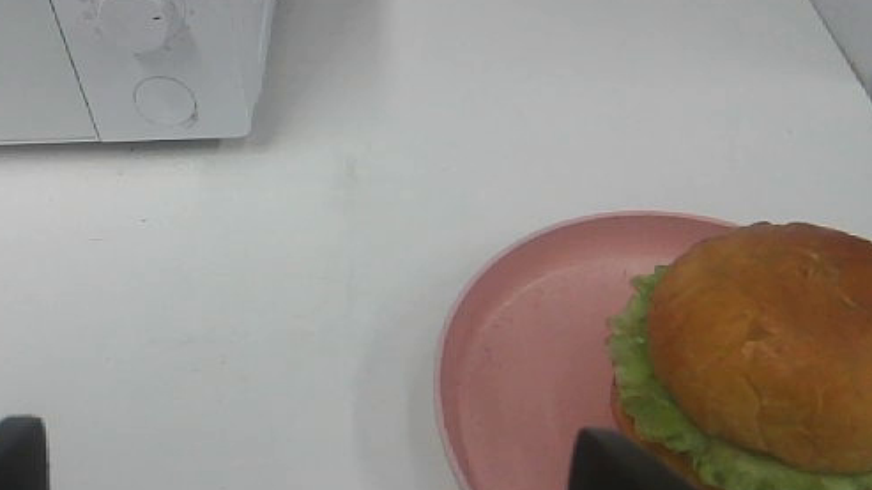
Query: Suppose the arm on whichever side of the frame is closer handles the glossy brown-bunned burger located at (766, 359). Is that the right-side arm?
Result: Yes
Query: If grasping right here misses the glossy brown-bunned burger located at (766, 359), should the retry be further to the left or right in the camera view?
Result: Right
